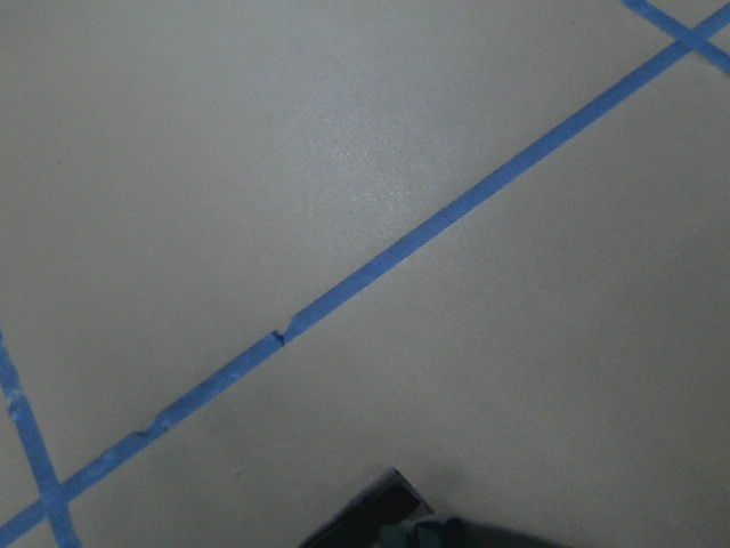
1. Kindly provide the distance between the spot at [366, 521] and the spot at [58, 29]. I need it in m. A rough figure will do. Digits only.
0.40
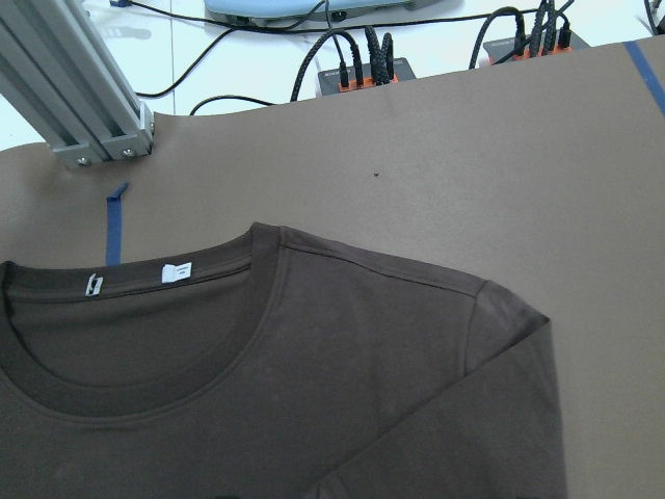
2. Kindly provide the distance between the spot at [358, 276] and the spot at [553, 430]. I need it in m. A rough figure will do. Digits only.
0.14
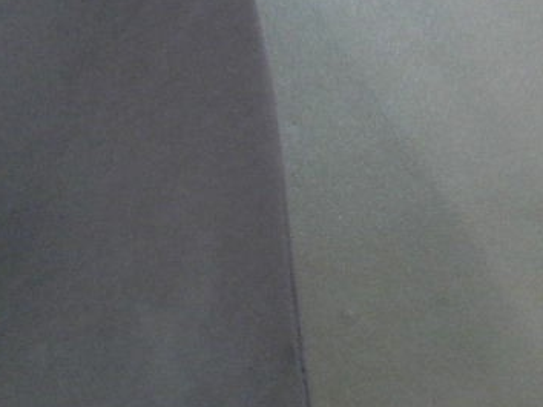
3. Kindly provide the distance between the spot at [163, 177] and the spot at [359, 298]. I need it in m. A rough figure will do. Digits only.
0.08
